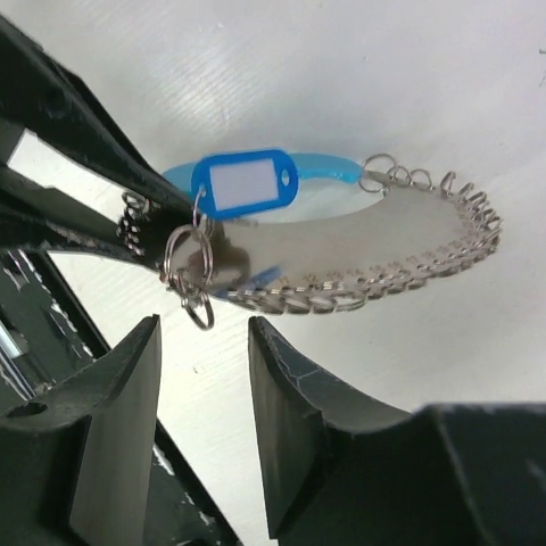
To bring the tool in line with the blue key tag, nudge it right.
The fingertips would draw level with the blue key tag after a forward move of 3.6 cm.
